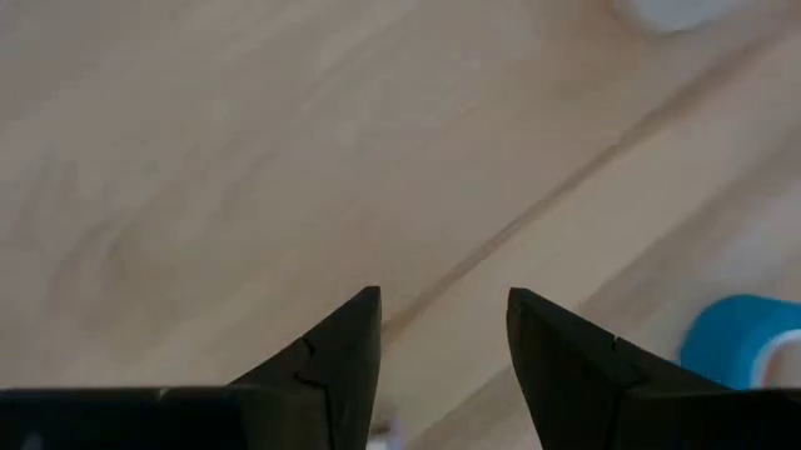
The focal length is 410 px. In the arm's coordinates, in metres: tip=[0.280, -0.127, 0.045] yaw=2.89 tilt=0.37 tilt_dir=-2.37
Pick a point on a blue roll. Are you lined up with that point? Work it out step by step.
Blue roll: at (745, 343)
Spot straight below the gripper: (404, 273)
Error right in the picture: about 0.124 m
Error up in the picture: about -0.026 m
Picture right, in the arm's axes = (cos(yaw), sin(yaw)) = (cos(2.89), sin(2.89)) = (-0.969, 0.249)
Picture up, in the arm's axes = (-sin(yaw), cos(yaw)) = (-0.249, -0.969)
Move = error right * picture right + error up * picture up = 0.124 * (-0.969, 0.249) + (-0.026) * (-0.249, -0.969) = (-0.114, 0.056) m
Goal = tip + move = (0.280, -0.127) + (-0.114, 0.056) = (0.166, -0.071) m
Distance to move = sqrt((-0.114)^2 + 0.056^2) = 0.127 m
Lined up (within 0.02 m)? 0.127 >= 0.02, so no
